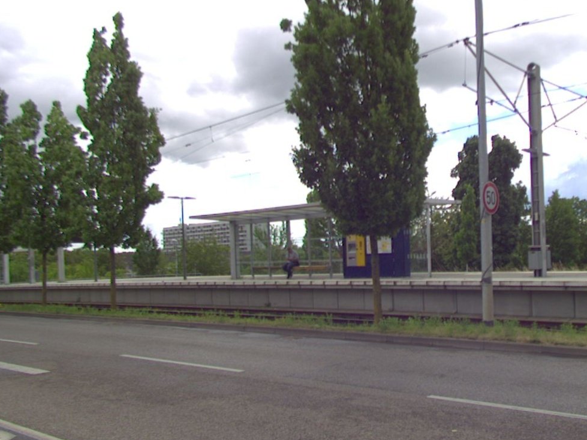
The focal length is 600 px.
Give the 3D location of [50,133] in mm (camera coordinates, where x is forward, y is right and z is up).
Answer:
(25290, -9446, 3264)

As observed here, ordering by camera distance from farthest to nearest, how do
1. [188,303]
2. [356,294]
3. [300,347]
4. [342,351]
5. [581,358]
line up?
[188,303], [356,294], [300,347], [342,351], [581,358]

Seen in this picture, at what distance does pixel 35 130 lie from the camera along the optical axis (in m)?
24.9

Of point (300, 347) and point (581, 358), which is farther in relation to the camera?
point (300, 347)

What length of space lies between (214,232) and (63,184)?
97.3 ft

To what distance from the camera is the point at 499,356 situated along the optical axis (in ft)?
28.6

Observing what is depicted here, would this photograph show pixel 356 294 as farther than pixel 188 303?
No

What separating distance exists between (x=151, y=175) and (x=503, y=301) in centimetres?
1271

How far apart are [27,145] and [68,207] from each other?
8.80 ft

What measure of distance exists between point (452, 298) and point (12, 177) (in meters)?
16.8

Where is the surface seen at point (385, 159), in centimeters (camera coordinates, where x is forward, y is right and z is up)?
(1223, 192, 121)

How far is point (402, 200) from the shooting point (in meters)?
12.5

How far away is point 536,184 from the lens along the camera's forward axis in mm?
17666

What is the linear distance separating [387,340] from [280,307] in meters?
12.3

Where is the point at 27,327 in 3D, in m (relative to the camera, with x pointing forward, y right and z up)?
(18.03, -7.48, -3.02)

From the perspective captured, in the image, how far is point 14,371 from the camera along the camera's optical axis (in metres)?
9.68

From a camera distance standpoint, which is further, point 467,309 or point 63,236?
point 63,236

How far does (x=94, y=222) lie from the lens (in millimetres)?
21260

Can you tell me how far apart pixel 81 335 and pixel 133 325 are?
73.7 inches

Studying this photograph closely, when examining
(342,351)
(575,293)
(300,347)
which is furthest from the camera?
(575,293)

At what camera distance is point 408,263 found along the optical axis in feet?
70.9

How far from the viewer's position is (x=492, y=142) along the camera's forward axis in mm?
44685

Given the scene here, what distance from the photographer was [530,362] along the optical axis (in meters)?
8.28
